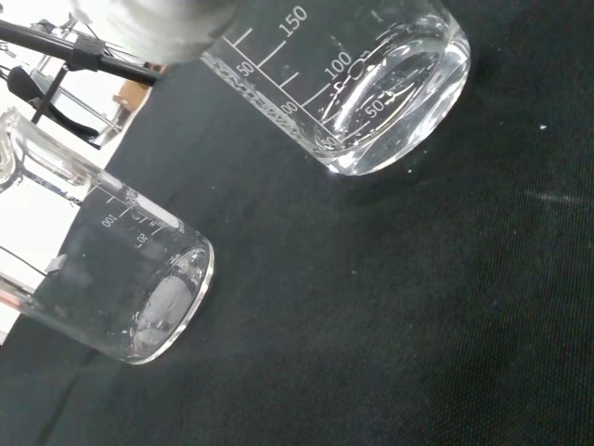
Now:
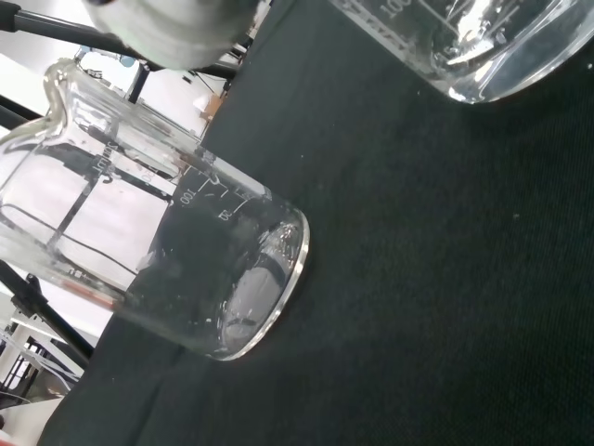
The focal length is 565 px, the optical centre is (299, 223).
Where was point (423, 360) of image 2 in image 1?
[284, 370]
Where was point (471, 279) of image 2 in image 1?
[321, 313]
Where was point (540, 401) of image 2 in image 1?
[347, 400]
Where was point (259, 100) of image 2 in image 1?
[181, 120]
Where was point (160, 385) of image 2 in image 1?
[73, 381]
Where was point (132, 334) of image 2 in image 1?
[45, 333]
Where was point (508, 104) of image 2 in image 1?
[362, 184]
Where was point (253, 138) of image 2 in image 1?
[173, 158]
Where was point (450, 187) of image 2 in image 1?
[318, 241]
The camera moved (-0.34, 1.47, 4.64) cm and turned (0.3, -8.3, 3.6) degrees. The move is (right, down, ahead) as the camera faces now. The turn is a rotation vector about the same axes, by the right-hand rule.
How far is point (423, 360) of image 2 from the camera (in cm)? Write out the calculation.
In image 1: (284, 370)
Lens distortion: small
Corrected for the turn = (284, 370) rotated by (-0.3, 8.3, -3.6) degrees = (376, 372)
Parallax in x = 376 - 423 = -47 px
Pixels from centre = 376 - 299 = 77 px
Depth = (focal length * move right - pixels from centre * move ahead) / parallax = (565 * (-0.34) - 77 * 4.64) / (-47) = (-192.1 - 357.28) / (-47) = -549.38 / (-47) = 11.7 cm
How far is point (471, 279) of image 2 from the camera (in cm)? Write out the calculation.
In image 1: (321, 313)
Lens distortion: small
Corrected for the turn = (321, 313) rotated by (-0.3, 8.3, -3.6) degrees = (410, 313)
Parallax in x = 410 - 471 = -61 px
Pixels from centre = 410 - 299 = 111 px
Depth = (focal length * move right - pixels from centre * move ahead) / parallax = (565 * (-0.34) - 111 * 4.64) / (-61) = (-192.1 - 515.04) / (-61) = -707.14 / (-61) = 11.6 cm
